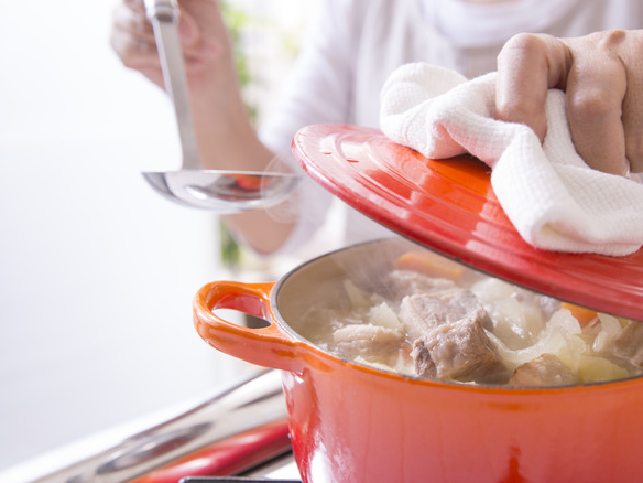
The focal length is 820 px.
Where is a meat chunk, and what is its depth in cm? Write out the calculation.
Position in the image: (458, 354)
Opposite edges: (413, 345), (504, 365)
Apparent size = √((504 - 413)² + (365 - 345)²) = 93 px
Actual size ≈ 4.6 cm
Distance from the camera = focal length × actual size / apparent size = 820 × 4.6 / 93 = 40.6 cm
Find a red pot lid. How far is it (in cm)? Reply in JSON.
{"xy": [494, 240], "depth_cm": 33.0}
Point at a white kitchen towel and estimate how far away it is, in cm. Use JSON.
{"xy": [535, 169], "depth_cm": 33.7}
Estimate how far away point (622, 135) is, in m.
0.38
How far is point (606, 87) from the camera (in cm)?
37.9
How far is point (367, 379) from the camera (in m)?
0.35
